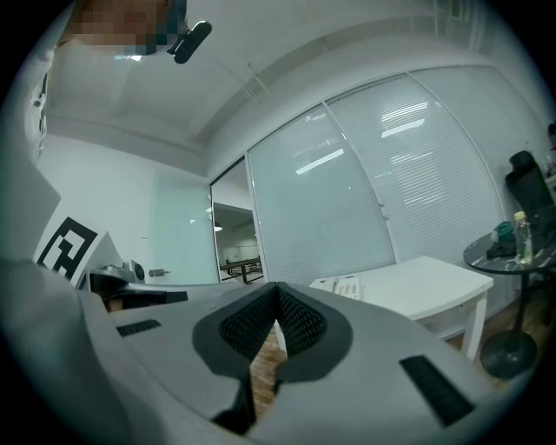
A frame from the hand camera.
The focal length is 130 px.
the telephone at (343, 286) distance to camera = 19.7 inches
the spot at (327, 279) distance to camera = 32.4 inches
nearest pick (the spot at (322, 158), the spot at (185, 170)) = The spot at (322, 158)
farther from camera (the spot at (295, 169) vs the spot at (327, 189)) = The spot at (295, 169)
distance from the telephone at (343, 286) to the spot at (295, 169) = 38.5 inches
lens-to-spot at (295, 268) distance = 40.9 inches
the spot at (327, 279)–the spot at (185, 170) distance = 89.4 inches
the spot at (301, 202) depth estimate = 42.3 inches
